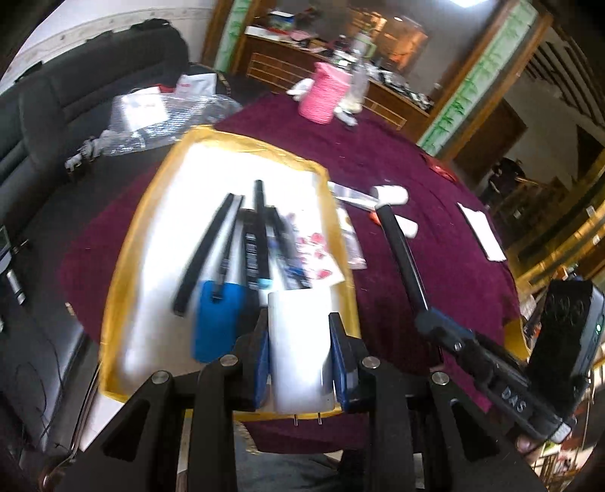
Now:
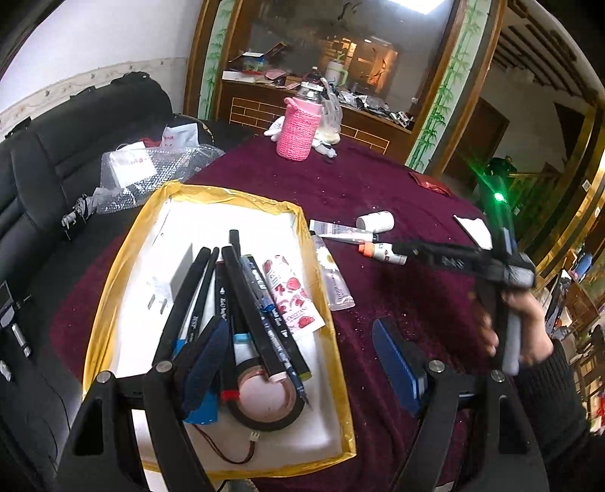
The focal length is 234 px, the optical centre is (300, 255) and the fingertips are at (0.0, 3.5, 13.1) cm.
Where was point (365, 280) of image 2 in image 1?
[375, 246]
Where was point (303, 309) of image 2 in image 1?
[323, 263]
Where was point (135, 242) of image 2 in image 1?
[162, 180]
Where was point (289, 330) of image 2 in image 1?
[307, 280]
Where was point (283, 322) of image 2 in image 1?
[302, 272]
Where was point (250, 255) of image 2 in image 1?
[274, 206]
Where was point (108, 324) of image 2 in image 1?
[132, 260]
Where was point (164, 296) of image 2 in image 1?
[190, 235]
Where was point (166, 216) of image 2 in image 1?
[191, 159]
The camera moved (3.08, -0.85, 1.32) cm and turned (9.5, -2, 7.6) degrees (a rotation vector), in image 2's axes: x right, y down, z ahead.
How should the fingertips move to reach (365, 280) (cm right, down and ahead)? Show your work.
Same point in image 1: (375, 246)
Lens distortion: small
Corrected for the turn = (375, 246) rotated by (-9.5, 2, -7.6) degrees = (385, 274)
Disparity in x = 385 - 365 = 20 px
Pixels from centre = 385 - 300 = 85 px
Depth = (focal length * move right - pixels from centre * move ahead) / disparity = (234 * 3.08 - 85 * 1.32) / 20 = (720.72 - 112.2) / 20 = 608.52 / 20 = 30.4 cm
Right of the camera ≈ 8.8 cm
Down from the camera ≈ 3.4 cm
From the fingertips = (right, down, depth) - fingertips = (8.8, 3.4, 30.4) - (0.0, 3.5, 13.1) = (8.8, -0.1, 17.3) cm
Would the fingertips close on that exact spot? no
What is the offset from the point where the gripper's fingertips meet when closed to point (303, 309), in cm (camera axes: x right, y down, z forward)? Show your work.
Same point in image 1: (323, 263)
Lens distortion: small
Corrected for the turn = (323, 263) rotated by (-9.5, 2, -7.6) degrees = (335, 299)
Disparity in x = 335 - 303 = 32 px
Pixels from centre = 335 - 300 = 35 px
Depth = (focal length * move right - pixels from centre * move ahead) / disparity = (234 * 3.08 - 35 * 1.32) / 32 = (720.72 - 46.2) / 32 = 674.52 / 32 = 21.1 cm
Right of the camera = (x - centre x) * depth / focal length = (303 - 300) * 21.1 / 234 = 0.3 cm
Down from the camera = (y - centre y) * depth / focal length = (309 - 255) * 21.1 / 234 = 4.9 cm
From the fingertips = (right, down, depth) - fingertips = (0.3, 4.9, 21.1) - (0.0, 3.5, 13.1) = (0.3, 1.4, 8.0) cm
Would the fingertips close on that exact spot? no
